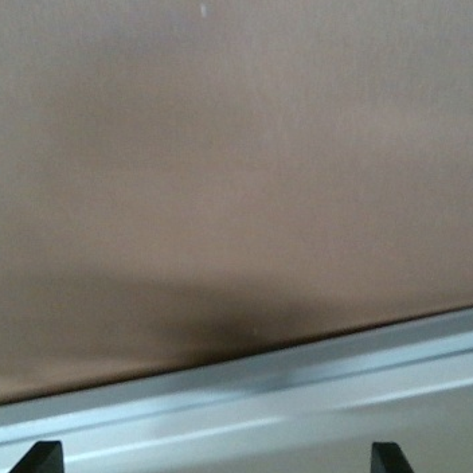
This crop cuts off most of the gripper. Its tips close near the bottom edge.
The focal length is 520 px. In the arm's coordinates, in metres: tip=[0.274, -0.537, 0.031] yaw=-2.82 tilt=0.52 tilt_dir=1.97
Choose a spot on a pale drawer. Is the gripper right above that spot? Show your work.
Pale drawer: at (260, 405)
Where the gripper would land: (217, 423)
Offset right in the image ≈ 0.015 m
Offset up in the image ≈ 0.003 m
Image right, in the arm's axes = (cos(yaw), sin(yaw)) = (cos(-2.82), sin(-2.82)) = (-0.949, -0.316)
Image up, in the arm's axes = (-sin(yaw), cos(yaw)) = (0.316, -0.949)
Move = offset right × image right + offset up × image up = 0.015 × (-0.949, -0.316) + 0.003 × (0.316, -0.949) = (-0.013, -0.008) m
Target = tip + move = (0.274, -0.537) + (-0.013, -0.008) = (0.261, -0.545) m
Distance to move = √((-0.013)² + (-0.008)²) = 0.015 m
Lined up (within 0.02 m)? 0.015 < 0.02, so yes
